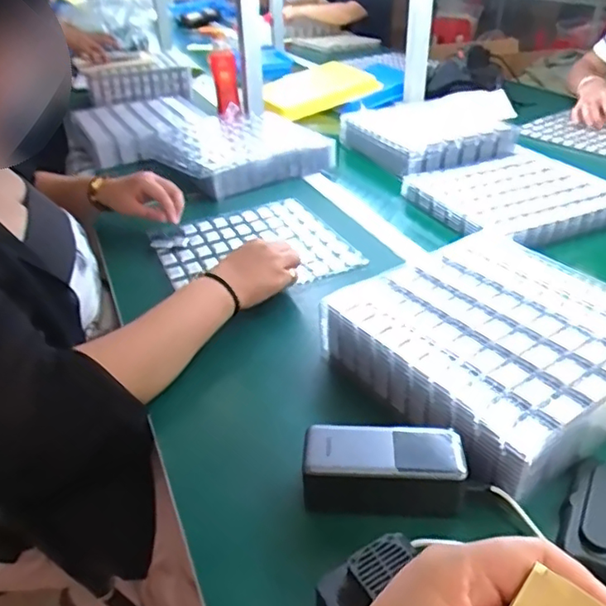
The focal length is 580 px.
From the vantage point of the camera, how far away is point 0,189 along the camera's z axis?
0.690m

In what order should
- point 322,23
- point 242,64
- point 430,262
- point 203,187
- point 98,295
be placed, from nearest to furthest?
1. point 430,262
2. point 98,295
3. point 203,187
4. point 242,64
5. point 322,23

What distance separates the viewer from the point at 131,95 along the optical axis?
147.8 cm

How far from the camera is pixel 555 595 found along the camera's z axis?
0.711 feet

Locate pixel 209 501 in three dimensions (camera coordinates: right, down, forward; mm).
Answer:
(-103, 218, 636)

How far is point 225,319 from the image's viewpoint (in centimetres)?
66.9

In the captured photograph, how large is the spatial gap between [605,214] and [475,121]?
0.556m

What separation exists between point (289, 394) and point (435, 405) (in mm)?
186

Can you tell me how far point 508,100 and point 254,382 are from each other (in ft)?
3.554

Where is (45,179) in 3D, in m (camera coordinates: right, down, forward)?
(-0.416, -0.200, 0.932)

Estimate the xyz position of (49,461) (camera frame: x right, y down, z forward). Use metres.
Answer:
(-0.294, 0.184, 0.669)

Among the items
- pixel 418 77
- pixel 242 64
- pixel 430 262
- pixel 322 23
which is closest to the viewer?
pixel 430 262

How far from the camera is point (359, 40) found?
2.201 meters

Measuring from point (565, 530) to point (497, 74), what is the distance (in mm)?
1351

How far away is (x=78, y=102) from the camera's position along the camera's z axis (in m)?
1.495

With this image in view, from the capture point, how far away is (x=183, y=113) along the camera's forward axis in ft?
4.929

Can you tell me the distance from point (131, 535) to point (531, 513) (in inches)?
19.54

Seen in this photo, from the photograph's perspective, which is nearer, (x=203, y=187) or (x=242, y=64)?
(x=203, y=187)

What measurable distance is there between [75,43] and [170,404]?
3.466 ft

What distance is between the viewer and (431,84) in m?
1.474

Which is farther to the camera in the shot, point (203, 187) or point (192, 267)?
point (203, 187)

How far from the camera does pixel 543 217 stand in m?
0.874

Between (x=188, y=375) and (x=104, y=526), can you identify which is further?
(x=104, y=526)
